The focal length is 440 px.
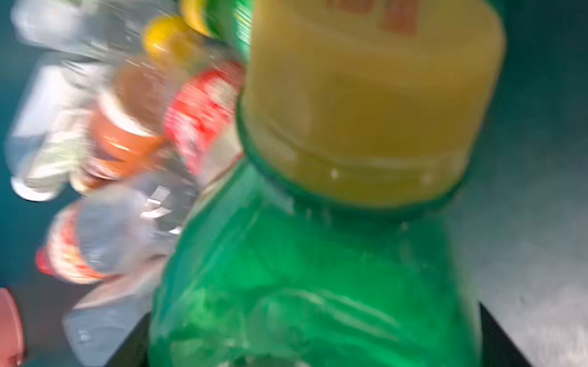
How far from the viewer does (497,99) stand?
187 mm

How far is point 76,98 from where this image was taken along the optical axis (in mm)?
324

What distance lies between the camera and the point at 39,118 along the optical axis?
1.153ft

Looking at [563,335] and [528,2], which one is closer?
[528,2]

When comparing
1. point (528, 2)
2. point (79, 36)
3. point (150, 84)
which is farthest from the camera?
point (79, 36)

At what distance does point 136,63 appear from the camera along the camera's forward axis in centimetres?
26.7

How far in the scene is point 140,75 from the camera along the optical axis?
26.5cm

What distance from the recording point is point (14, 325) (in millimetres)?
602

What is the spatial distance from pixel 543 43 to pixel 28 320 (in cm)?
64.4

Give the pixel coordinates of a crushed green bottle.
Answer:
(318, 315)

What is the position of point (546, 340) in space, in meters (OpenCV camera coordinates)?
(0.104, 0.058, 0.202)

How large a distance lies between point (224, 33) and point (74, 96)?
17.2cm

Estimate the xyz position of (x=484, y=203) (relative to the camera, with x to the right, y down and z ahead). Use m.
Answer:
(0.084, 0.006, 0.203)

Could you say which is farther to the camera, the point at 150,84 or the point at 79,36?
the point at 79,36

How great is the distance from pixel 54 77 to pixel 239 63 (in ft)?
0.60

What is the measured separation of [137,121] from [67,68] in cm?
9.5

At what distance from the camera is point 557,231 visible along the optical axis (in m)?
0.19

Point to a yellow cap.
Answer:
(372, 76)

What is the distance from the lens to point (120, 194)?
29.1cm
